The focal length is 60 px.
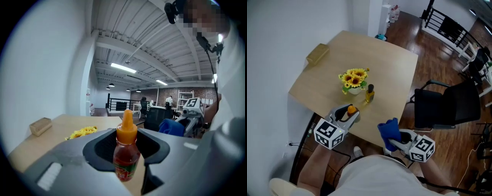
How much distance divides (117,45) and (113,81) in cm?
351.6

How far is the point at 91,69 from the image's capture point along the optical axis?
246.6cm

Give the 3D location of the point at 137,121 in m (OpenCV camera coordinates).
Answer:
(0.674, 1.113, 2.643)

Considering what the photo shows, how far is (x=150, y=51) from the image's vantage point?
170.3 cm

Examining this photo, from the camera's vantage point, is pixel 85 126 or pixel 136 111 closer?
pixel 85 126

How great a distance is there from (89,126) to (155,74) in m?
4.527

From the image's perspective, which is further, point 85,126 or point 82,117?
point 82,117

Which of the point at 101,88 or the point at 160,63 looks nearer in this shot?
the point at 160,63

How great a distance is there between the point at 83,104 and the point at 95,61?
2716mm

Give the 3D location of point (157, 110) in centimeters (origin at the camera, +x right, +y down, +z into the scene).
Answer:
(69.2, 23.6, 107.4)

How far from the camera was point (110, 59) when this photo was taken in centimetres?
260.4

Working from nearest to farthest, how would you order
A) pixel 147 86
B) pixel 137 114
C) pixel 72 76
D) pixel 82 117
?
pixel 82 117 → pixel 72 76 → pixel 137 114 → pixel 147 86

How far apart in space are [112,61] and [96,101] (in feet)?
11.173

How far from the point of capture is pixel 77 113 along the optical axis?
3.315ft

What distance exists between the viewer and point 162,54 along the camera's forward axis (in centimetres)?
164.9

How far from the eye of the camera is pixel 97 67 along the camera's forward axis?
2.987 m

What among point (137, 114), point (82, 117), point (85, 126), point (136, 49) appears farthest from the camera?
point (137, 114)

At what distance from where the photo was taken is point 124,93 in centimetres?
502.4

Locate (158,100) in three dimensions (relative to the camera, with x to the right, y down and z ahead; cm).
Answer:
(316.3, 14.3, 482.7)

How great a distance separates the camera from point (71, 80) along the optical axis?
0.908 meters

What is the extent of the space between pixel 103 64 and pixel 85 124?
3.552 meters

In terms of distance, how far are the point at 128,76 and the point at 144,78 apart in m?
1.277

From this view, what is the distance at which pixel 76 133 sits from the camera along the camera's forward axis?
24.4 cm
